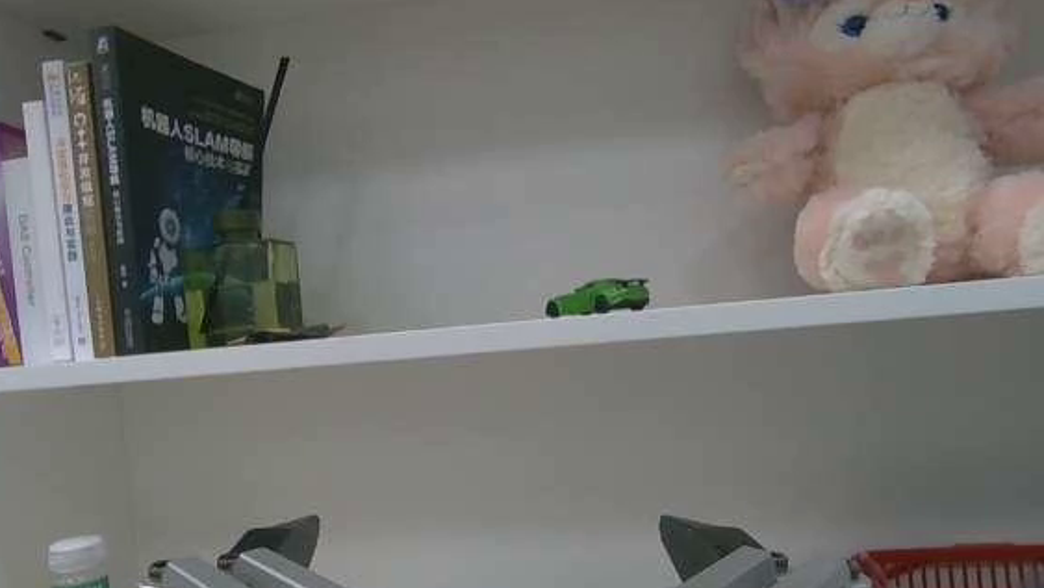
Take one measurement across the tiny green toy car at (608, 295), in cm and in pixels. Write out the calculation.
True size ≈ 7.6 cm
Opposite edges: (546, 301), (650, 291)
Apparent size = sqrt((650 - 546)^2 + (301 - 291)^2) = 104 px
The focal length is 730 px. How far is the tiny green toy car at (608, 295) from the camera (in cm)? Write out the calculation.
Distance = focal length * true size / apparent size = 730 * 7.6 / 104 = 53.3 cm
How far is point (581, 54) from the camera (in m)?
0.68
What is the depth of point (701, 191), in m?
0.66
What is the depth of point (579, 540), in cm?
70.2
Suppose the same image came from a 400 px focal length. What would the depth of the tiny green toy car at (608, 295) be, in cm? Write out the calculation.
Distance = focal length * true size / apparent size = 400 * 7.6 / 104 = 29.2 cm
